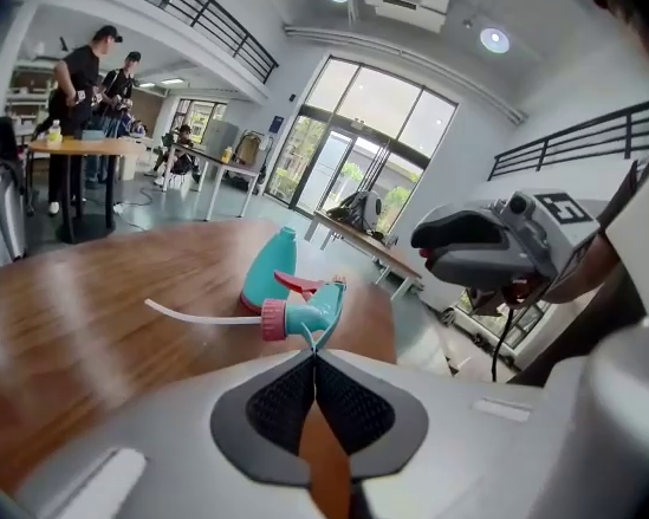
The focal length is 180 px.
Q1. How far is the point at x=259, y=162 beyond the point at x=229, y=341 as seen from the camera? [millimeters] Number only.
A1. 3939

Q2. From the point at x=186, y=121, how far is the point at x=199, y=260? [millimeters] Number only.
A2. 7059

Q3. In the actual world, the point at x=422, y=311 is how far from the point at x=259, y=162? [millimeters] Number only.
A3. 5165

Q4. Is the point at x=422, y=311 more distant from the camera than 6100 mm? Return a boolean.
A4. false

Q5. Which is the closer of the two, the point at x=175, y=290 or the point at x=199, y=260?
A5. point at x=175, y=290

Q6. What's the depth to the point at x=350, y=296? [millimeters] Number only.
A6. 511

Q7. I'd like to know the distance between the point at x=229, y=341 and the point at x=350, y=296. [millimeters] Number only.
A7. 359

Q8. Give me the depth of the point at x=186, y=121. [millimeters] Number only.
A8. 3915

